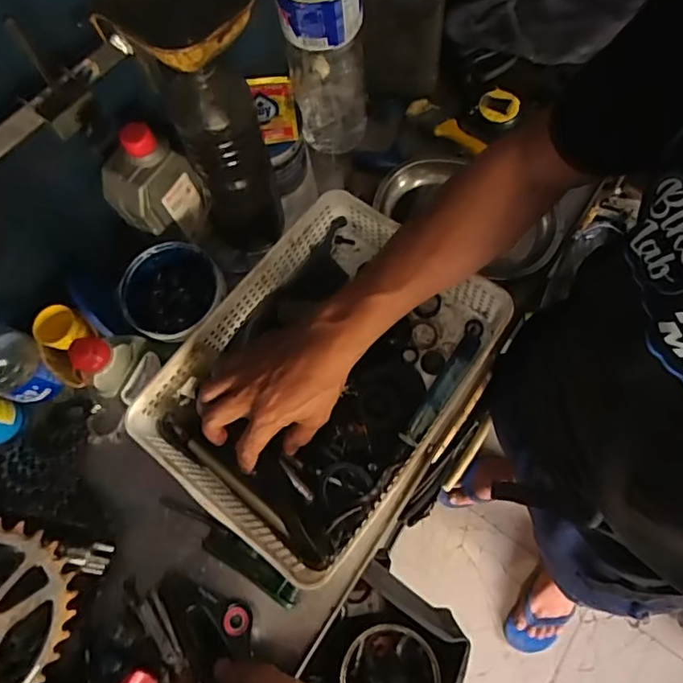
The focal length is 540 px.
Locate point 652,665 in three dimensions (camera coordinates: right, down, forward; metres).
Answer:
(0.689, 0.709, 1.212)

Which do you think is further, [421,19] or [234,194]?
[421,19]

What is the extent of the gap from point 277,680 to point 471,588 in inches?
37.67

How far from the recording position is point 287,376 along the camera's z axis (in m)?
0.472

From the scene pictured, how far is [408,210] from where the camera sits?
0.676 m

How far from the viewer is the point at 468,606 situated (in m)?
1.282

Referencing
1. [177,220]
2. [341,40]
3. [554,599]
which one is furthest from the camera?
[554,599]

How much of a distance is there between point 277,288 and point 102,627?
0.366m

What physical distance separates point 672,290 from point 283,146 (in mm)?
460

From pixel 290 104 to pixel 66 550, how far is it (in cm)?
49.3

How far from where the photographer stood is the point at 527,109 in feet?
2.191

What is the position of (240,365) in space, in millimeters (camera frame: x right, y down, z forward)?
(-92, 20, 506)

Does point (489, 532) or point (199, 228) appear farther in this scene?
point (489, 532)

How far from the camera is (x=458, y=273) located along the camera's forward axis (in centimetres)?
46.9

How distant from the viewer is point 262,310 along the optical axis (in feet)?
1.967

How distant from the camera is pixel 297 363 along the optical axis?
0.470 meters

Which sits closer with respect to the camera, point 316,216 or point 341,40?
point 341,40

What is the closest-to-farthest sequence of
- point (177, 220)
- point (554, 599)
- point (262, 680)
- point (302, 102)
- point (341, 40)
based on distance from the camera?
point (262, 680) → point (341, 40) → point (177, 220) → point (302, 102) → point (554, 599)

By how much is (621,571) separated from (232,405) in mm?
402

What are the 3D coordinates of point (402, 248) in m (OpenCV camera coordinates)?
(0.055, -0.084, 0.469)

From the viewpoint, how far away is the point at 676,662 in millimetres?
1208

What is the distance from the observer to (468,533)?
132.6 centimetres

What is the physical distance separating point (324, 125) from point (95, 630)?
0.611m
